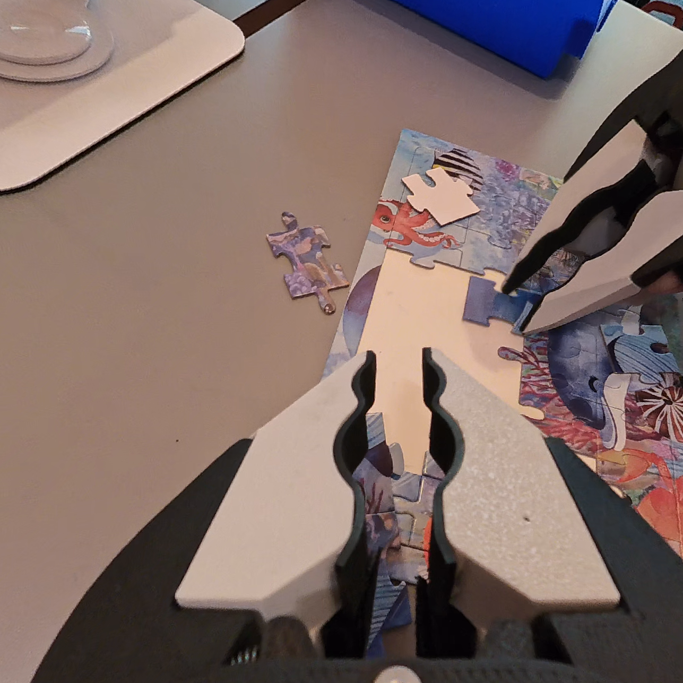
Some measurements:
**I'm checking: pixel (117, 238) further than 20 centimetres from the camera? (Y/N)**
Y

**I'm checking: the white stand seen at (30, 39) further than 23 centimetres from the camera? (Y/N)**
Y

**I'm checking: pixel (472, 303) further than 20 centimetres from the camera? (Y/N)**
Y

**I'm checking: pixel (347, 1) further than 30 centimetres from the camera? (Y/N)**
Y

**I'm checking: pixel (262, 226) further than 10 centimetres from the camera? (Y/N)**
Y

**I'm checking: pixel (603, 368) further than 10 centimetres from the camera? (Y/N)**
Y

